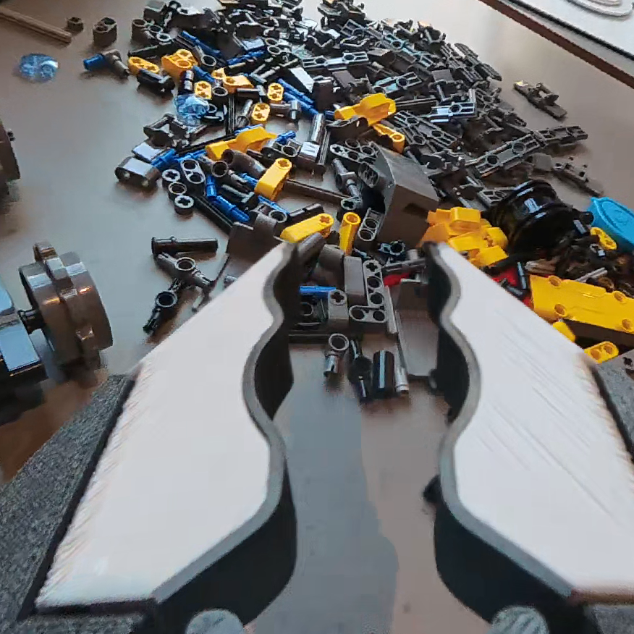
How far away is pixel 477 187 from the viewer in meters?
0.28

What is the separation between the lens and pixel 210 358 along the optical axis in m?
0.10

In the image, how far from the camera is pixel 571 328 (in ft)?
0.79

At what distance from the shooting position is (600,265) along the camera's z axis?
26.9 centimetres

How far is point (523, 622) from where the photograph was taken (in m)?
0.06

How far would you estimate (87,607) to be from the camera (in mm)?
65

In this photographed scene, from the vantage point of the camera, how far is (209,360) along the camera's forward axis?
0.325 ft

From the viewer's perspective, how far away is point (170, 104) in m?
0.28
